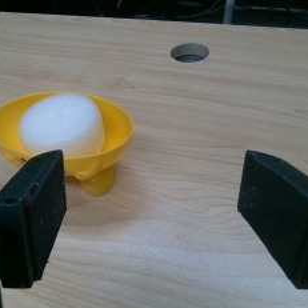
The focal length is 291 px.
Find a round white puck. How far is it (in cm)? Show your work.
Position in the image: (64, 124)
Opposite edges: (19, 125), (101, 125)
Size in the image = 101 - 19 = 82 px
Actual size ≈ 6.3 cm
Depth = focal length * actual size / size in the image = 291 * 6.3 / 82 = 22.4 cm
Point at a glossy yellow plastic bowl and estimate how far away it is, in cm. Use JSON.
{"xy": [116, 134], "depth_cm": 23.4}
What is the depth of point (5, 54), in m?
0.440
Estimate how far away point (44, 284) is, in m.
0.203
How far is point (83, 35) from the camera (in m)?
0.450
